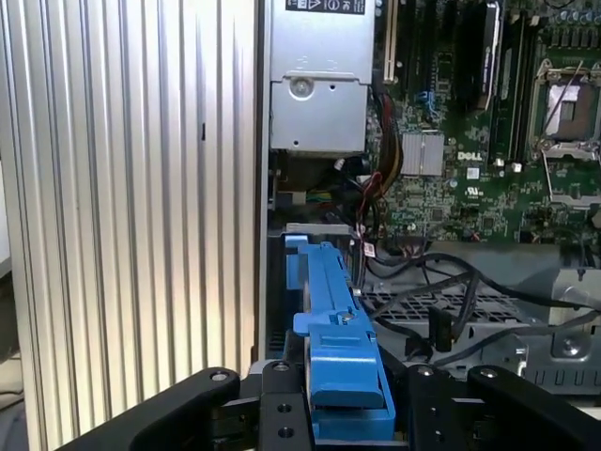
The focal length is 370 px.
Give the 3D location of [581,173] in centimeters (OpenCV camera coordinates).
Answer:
(31.1, -6.3, 40.6)

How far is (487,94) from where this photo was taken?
322mm

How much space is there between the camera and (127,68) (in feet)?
1.28

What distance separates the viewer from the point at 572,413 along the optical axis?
0.304ft

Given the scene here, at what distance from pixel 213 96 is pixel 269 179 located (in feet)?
0.57

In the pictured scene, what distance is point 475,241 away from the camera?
0.41 meters

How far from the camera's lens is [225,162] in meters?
0.41

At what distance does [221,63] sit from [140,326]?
310 millimetres

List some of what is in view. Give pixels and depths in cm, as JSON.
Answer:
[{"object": "ribbed table", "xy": [132, 188], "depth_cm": 41.2}, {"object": "green motherboard", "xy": [470, 140], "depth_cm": 39.9}, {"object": "grey power supply", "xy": [317, 94], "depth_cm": 24.6}]

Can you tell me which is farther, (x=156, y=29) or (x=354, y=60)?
(x=156, y=29)

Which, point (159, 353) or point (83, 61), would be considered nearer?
point (83, 61)

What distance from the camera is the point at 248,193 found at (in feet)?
1.36

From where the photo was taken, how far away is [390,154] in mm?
331

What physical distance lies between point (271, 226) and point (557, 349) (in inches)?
11.57

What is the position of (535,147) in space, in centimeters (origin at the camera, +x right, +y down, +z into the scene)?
(25.3, -8.9, 39.5)

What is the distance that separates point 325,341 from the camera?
12.5 centimetres

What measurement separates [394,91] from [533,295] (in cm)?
24.7
